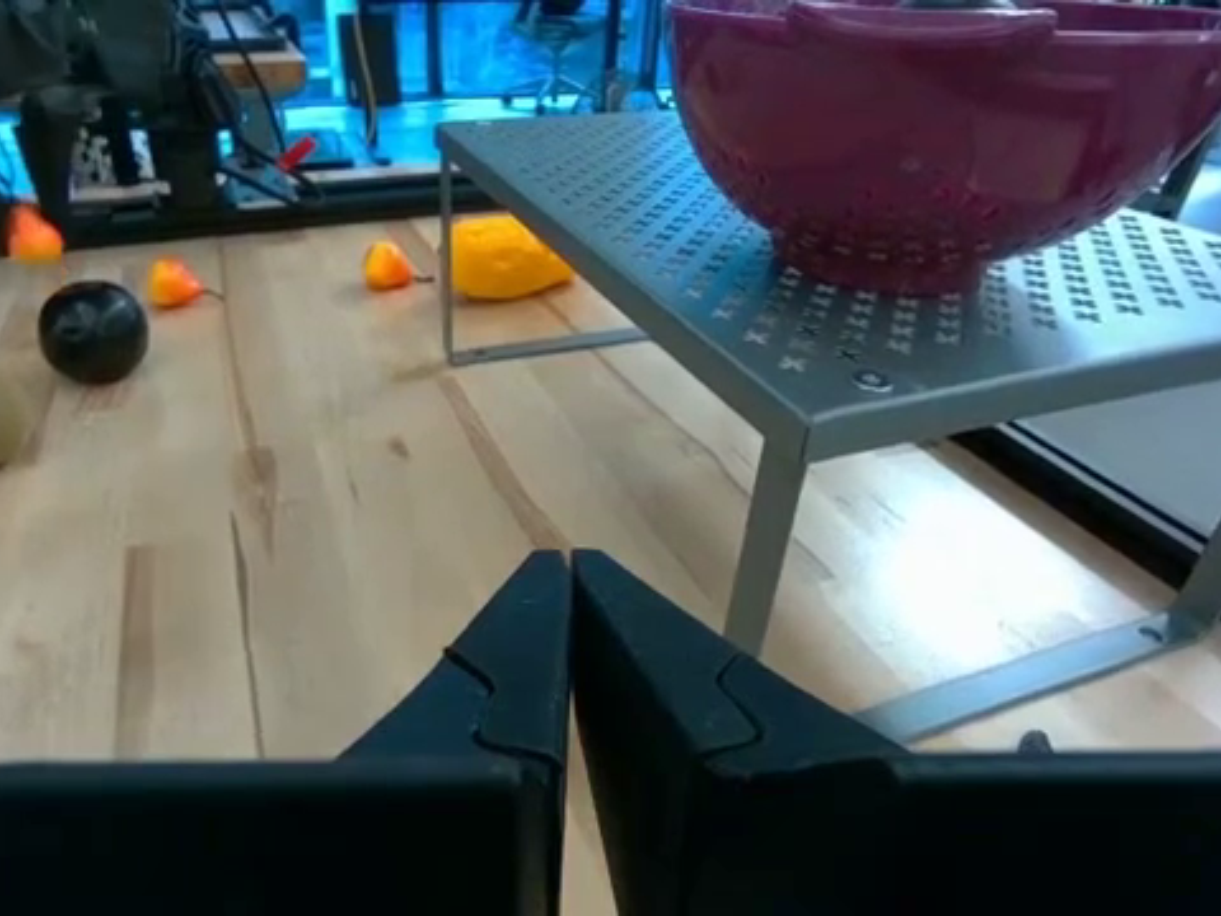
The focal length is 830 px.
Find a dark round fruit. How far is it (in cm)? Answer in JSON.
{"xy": [92, 316], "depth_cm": 45.4}
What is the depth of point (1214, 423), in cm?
40.9
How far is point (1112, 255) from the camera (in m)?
0.27
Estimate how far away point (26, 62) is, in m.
0.41
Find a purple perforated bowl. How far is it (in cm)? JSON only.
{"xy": [924, 138], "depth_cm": 18.2}
